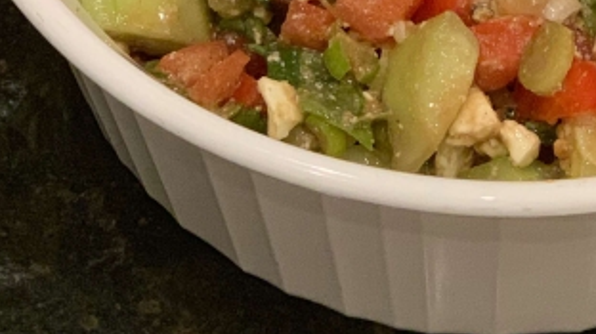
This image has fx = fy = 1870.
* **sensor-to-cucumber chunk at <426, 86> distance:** 14 inches
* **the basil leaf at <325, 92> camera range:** 14 inches
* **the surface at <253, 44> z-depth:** 15 inches
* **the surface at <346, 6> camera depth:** 14 inches
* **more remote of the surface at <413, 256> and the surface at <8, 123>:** the surface at <8, 123>
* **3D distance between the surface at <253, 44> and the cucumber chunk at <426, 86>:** 2 inches
